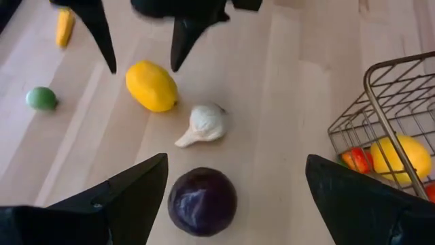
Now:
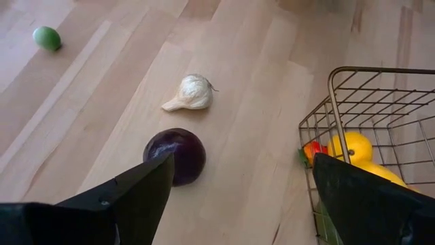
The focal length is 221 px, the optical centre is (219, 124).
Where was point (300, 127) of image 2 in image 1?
[331, 132]
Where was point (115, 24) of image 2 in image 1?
hidden
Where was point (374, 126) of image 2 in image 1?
[412, 113]
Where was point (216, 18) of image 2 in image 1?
[211, 32]
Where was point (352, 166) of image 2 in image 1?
on the gripper
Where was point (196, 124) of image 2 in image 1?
[215, 155]
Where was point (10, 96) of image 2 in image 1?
[16, 168]
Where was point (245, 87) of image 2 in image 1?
[260, 101]
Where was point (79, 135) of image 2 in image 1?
hidden
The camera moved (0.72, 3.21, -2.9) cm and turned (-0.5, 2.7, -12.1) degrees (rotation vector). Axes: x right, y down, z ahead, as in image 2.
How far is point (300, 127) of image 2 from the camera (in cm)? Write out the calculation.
In image 1: (331, 132)
Lens distortion: small
Without the rotation = (331, 132) rotated by (0.5, -2.7, 12.1) degrees = (314, 152)
Disparity in y = 152 - 127 = 25 px
Pixels from centre = 152 - 124 = 28 px
Depth = (focal length * move down - pixels from centre * move ahead) / disparity = (221 * 3.21 - 28 * (-2.9)) / 25 = (709.41 - (-81.2)) / 25 = 790.61 / 25 = 31.6 cm
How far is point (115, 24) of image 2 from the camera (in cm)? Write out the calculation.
In image 1: hidden, so can't triangulate
Estimated depth: about 32.3 cm
